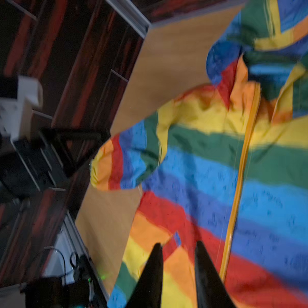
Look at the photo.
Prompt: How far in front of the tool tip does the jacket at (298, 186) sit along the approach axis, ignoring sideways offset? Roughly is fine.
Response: 5 in

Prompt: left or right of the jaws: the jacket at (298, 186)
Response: Right

